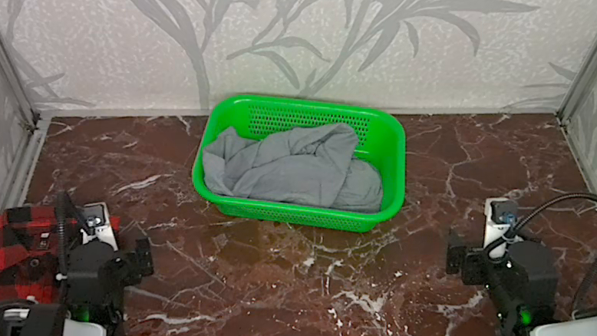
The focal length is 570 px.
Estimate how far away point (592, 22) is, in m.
1.119
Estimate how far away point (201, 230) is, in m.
1.060
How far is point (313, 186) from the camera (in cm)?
106.7
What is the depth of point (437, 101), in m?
1.291
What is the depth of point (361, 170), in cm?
109.1
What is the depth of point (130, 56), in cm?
117.6
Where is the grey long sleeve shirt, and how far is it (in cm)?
(314, 166), 109.2 cm
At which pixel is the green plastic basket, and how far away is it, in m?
(308, 164), 1.093 m
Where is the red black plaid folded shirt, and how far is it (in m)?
(13, 254), 0.916 m
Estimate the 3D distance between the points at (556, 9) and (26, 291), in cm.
108.5
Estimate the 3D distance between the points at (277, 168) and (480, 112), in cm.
51.3
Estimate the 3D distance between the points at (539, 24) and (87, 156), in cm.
95.7
